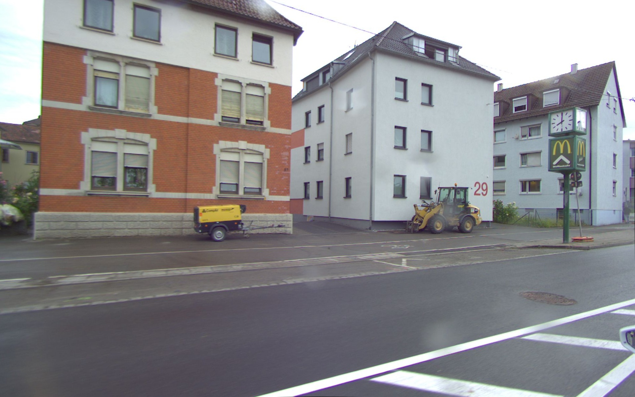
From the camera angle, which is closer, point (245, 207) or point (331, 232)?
point (245, 207)

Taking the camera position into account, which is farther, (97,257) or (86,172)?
(86,172)

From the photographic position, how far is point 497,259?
30.3 feet

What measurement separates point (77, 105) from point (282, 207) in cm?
916

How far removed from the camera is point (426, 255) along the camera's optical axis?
33.9 feet

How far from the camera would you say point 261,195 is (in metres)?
15.6

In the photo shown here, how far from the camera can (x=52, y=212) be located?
12.2 meters

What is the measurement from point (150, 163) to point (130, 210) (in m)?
2.02

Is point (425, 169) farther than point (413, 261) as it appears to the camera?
Yes

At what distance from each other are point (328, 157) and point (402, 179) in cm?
629

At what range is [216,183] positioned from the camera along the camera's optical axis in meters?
14.7

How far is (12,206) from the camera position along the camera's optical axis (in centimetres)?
1366

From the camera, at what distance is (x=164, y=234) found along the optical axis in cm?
1383

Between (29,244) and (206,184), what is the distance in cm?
632

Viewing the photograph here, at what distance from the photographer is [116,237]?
42.5ft

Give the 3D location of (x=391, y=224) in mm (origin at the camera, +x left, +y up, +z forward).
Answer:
(-4313, -1399, 19768)

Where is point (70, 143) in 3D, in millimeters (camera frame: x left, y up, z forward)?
(9582, 2122, 12522)

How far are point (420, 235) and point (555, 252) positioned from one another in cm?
590

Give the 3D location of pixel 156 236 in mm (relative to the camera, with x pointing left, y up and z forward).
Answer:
(6705, -1413, 13351)

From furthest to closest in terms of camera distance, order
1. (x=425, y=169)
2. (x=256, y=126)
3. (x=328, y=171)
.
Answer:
(x=328, y=171)
(x=425, y=169)
(x=256, y=126)

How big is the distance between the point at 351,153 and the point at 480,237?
9245mm

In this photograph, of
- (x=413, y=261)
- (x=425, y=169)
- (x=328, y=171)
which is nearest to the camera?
(x=413, y=261)

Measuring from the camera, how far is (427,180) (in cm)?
2067
